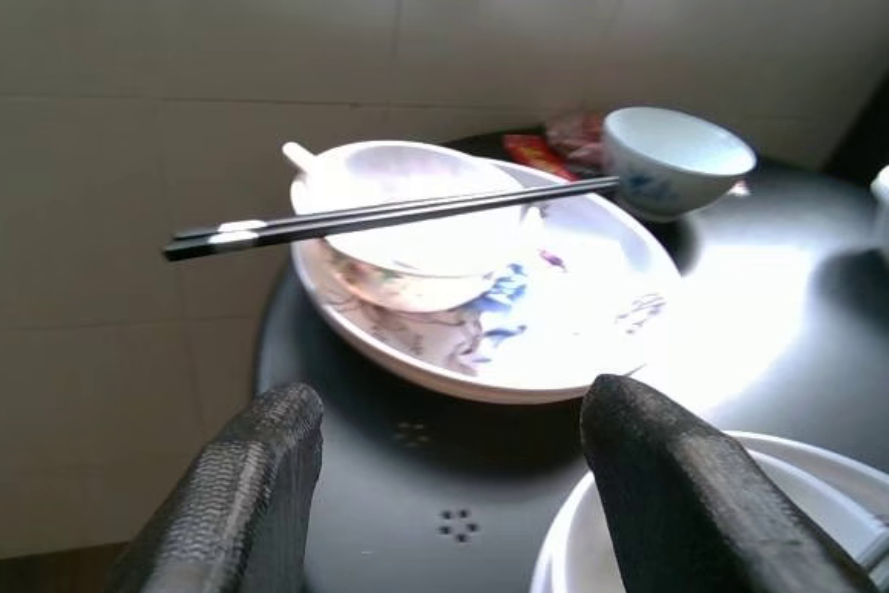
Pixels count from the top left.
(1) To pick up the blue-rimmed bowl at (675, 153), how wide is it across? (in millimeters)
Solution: About 98 millimeters.
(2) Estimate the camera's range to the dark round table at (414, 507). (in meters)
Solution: About 0.258 meters.
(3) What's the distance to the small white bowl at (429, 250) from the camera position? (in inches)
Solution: About 12.4 inches.
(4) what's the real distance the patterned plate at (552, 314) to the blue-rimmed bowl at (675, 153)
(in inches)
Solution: About 7.1 inches.
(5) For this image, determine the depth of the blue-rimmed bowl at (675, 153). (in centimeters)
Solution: About 43.3 centimeters.
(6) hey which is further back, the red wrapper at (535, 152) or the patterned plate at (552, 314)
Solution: The red wrapper.
